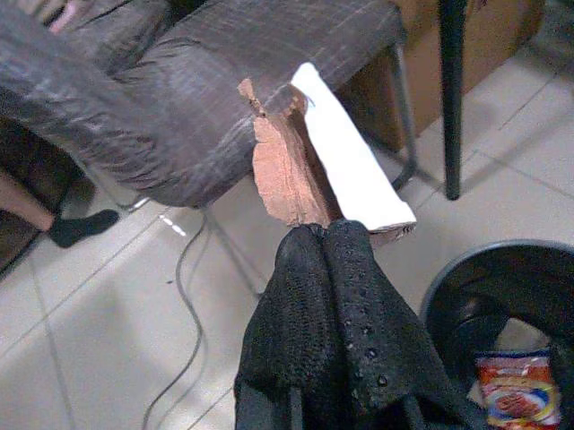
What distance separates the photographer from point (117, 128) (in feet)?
1.362

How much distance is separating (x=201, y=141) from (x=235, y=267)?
0.417m

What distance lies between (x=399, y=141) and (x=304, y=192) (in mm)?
767

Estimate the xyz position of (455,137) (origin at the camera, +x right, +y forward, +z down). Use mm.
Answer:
(282, 622, -136)

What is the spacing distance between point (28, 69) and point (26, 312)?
3.109ft

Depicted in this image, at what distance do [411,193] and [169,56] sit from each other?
0.561 m

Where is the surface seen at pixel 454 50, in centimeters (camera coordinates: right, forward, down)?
(22.1, 48.7, -22.4)

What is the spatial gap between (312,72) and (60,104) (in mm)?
316

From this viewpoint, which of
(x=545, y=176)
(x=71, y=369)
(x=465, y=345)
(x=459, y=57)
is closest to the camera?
(x=459, y=57)

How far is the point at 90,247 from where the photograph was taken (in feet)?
3.485

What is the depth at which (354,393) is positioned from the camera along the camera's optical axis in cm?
5.4

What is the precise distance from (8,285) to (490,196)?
135.1cm

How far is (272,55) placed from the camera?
529mm

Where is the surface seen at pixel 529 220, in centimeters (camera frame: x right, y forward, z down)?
(46.1, 69.8, 0.8)

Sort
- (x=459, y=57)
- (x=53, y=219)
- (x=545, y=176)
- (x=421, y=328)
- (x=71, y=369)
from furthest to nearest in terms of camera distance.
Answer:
1. (x=53, y=219)
2. (x=71, y=369)
3. (x=545, y=176)
4. (x=459, y=57)
5. (x=421, y=328)

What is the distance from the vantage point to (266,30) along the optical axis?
0.566 meters

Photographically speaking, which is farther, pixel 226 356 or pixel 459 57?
pixel 226 356

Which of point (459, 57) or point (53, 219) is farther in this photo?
point (53, 219)

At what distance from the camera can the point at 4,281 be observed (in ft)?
3.680

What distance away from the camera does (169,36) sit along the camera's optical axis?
0.688 m

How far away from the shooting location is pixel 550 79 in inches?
33.05

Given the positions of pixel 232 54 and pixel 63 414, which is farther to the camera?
pixel 63 414

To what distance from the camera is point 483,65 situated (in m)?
0.850
